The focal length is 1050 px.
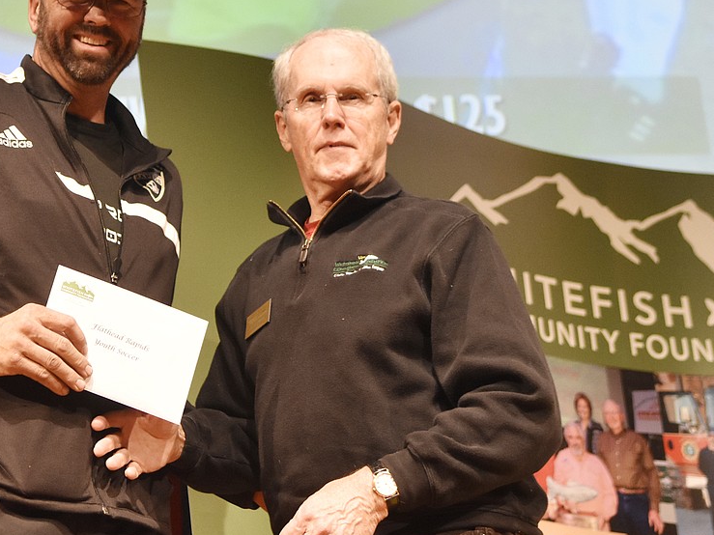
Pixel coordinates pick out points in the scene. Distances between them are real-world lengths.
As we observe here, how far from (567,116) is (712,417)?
0.87 metres

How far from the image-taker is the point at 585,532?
2.51 meters

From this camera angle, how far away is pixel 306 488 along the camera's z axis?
1.59 m

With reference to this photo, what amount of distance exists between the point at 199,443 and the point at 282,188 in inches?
38.1

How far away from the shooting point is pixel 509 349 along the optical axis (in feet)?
5.01

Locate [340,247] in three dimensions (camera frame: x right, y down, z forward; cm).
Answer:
(-3, -3, 174)

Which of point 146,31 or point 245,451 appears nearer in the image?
point 245,451

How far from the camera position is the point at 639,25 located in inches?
119

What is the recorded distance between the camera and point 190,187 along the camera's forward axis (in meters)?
2.49

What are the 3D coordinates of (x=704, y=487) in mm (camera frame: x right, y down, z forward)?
(840, 532, 2603)

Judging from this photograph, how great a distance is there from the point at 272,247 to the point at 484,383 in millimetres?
574

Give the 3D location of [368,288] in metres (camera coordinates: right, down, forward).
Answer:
(0.02, 0.03, 1.65)

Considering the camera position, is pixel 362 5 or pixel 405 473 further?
pixel 362 5

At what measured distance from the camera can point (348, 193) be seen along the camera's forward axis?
5.81 feet

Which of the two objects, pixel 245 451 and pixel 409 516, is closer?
pixel 409 516

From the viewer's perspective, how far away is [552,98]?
9.52ft

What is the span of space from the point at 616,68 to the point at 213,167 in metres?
1.20

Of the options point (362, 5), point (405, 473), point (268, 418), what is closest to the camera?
point (405, 473)

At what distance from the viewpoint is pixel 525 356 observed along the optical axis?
5.01 feet

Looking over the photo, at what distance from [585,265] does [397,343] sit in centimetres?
124

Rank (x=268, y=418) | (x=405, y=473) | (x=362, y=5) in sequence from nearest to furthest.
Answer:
(x=405, y=473), (x=268, y=418), (x=362, y=5)

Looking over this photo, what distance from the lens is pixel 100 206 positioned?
171cm

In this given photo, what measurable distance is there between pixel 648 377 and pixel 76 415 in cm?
160
